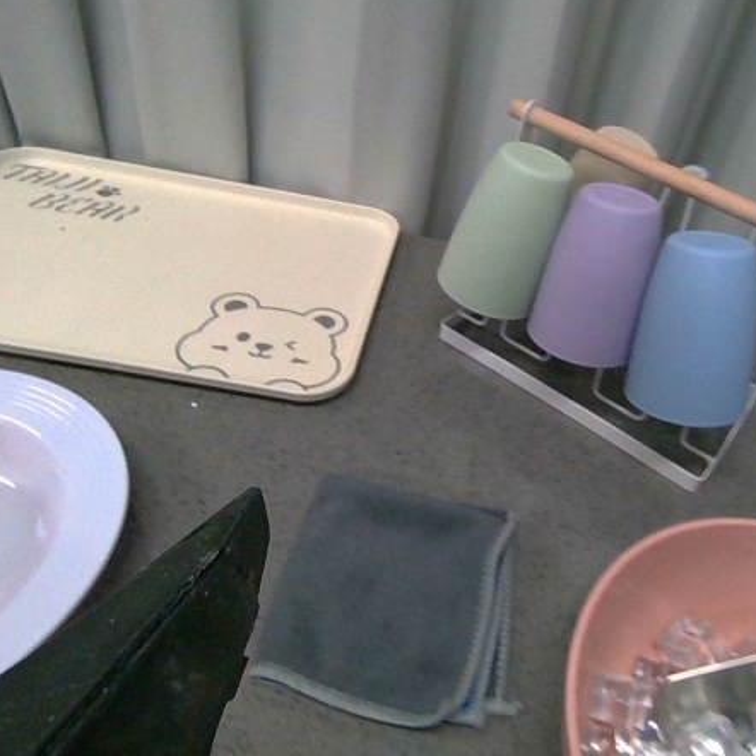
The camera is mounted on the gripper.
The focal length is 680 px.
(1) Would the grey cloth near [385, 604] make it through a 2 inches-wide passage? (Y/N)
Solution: N.
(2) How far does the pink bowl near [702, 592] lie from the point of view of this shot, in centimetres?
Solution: 34.1 centimetres.
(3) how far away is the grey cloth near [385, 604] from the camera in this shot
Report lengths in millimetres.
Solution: 360 millimetres.
